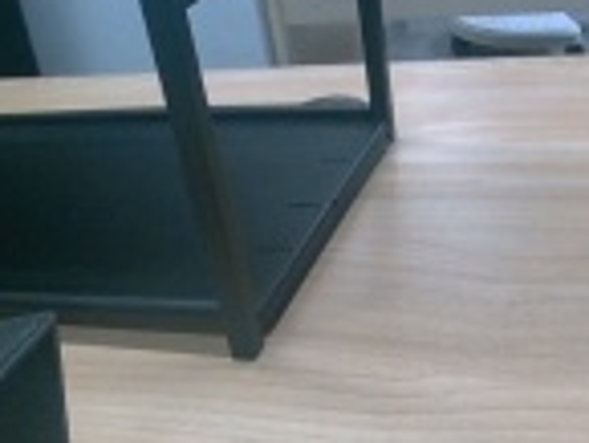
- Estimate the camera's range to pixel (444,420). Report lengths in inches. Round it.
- 13 in or so.
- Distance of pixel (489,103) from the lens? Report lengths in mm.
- I'd say 595 mm.
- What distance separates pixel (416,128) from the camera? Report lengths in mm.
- Somewhere near 578 mm.
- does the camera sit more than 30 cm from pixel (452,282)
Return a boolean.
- True
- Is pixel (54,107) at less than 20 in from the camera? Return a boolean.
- False
